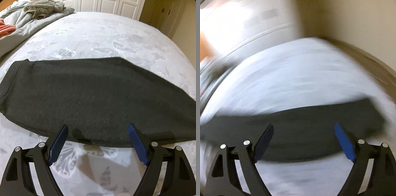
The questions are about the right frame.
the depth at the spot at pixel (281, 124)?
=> Approximately 218 mm
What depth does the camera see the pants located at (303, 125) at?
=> Approximately 201 mm
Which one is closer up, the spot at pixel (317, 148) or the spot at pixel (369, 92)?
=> The spot at pixel (317, 148)
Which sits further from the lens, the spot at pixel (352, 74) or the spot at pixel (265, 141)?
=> The spot at pixel (352, 74)
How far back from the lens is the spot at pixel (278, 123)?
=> Approximately 223 mm
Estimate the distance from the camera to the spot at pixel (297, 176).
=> Approximately 125 mm
